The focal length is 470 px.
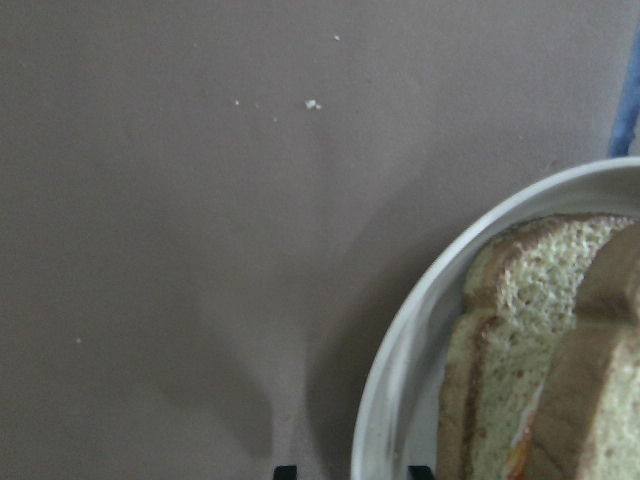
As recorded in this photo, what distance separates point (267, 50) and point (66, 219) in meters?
0.08

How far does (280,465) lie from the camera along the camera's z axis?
0.547 ft

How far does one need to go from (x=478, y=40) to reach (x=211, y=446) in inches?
6.72

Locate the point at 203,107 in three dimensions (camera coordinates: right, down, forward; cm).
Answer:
(-3.8, -4.4, 15.0)

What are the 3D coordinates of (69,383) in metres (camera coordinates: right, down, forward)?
(-0.082, 0.046, 0.151)

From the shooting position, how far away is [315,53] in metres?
0.15

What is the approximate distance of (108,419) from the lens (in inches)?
6.07

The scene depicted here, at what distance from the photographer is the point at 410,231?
167 millimetres

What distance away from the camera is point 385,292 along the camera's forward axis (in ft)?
0.55

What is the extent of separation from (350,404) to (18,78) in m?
0.15

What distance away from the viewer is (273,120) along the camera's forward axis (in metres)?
0.15

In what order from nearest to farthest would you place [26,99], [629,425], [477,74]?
[629,425] → [26,99] → [477,74]

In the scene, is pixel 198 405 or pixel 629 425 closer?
pixel 629 425

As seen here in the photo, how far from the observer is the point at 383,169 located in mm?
163

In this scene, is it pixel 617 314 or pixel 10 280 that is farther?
pixel 10 280

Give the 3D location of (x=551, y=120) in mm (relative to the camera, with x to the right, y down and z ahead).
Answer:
(86, -46, 173)

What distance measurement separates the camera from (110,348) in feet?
0.50

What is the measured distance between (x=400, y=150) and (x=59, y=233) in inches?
4.54

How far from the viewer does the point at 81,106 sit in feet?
0.47

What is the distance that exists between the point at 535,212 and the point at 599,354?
0.07 metres

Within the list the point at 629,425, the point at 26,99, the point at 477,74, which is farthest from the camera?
the point at 477,74

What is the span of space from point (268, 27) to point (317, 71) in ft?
0.07

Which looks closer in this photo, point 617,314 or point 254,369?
point 617,314
